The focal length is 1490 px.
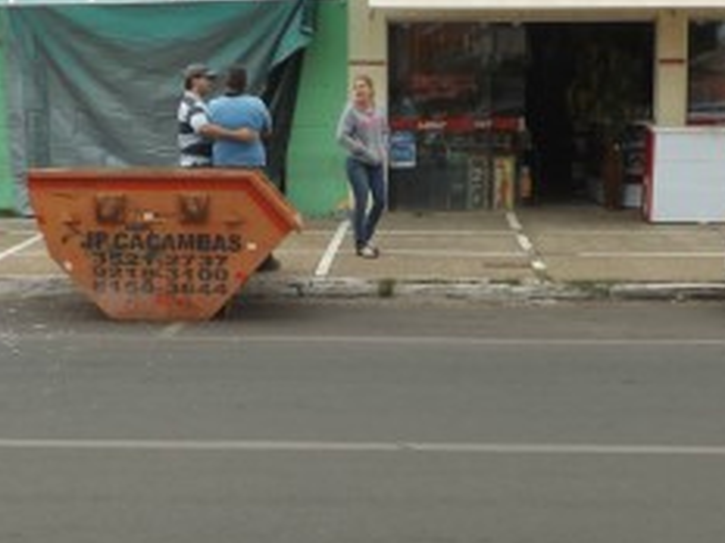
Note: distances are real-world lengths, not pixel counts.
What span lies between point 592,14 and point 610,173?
226cm

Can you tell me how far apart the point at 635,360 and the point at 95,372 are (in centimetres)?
346

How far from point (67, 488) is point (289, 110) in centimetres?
1203

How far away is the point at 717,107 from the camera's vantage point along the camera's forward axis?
18538 mm

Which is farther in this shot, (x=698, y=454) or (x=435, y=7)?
(x=435, y=7)

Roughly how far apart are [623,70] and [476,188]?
238cm

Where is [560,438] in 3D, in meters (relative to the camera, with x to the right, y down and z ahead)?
(0.96, 0.81, 7.31)

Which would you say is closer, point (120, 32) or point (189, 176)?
point (189, 176)

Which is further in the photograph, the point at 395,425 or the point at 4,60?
the point at 4,60

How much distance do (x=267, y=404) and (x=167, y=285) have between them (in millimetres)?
3539

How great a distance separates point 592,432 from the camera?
7.47 meters

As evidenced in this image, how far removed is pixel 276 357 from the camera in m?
9.73

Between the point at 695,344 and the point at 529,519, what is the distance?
4932 millimetres

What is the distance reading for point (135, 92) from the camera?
17.9 metres

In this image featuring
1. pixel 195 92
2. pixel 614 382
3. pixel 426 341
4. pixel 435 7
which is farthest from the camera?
pixel 435 7

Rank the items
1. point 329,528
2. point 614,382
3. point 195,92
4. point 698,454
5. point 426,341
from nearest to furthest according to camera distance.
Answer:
point 329,528 < point 698,454 < point 614,382 < point 426,341 < point 195,92

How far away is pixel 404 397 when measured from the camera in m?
8.34

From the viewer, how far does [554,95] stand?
20030 millimetres

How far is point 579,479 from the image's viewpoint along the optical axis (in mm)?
6509

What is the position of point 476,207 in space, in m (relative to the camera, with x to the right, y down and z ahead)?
(1.41, -0.80, 18.76)

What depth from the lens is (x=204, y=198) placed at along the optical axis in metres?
11.3

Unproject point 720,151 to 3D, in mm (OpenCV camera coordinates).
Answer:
(4022, -1359, 17167)

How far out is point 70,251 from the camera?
37.7ft
